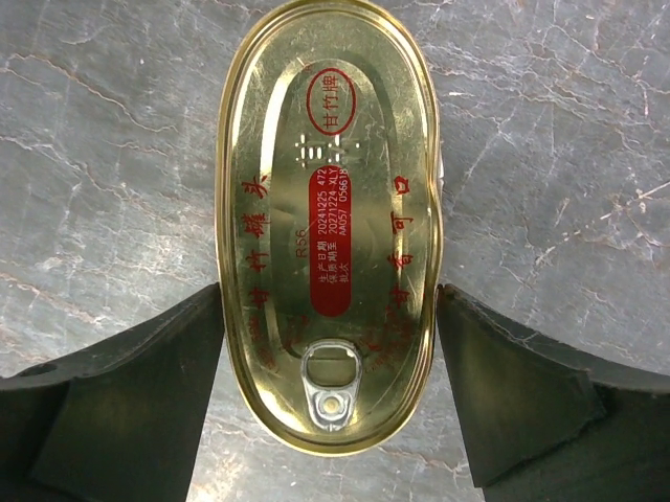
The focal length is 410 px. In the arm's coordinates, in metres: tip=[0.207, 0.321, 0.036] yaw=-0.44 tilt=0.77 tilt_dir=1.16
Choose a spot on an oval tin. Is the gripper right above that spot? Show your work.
Oval tin: pixel (329, 220)
Going straight down, the gripper lands at: (329, 298)
Gap right in the picture: about 0.000 m
Gap up in the picture: about 0.029 m
Picture right, in the arm's axes = (cos(yaw), sin(yaw)) = (cos(-0.44), sin(-0.44)) = (0.905, -0.426)
Picture up, in the arm's axes = (-sin(yaw), cos(yaw)) = (0.426, 0.905)
Move = gap right * picture right + gap up * picture up = 0.000 * (0.905, -0.426) + 0.029 * (0.426, 0.905) = (0.012, 0.026) m
Target = tip + move = (0.207, 0.321) + (0.012, 0.026) = (0.219, 0.347) m
Length of the move = sqrt(0.012^2 + 0.026^2) = 0.029 m
Lined up (within 0.02 m)? 0.029 >= 0.02, so no
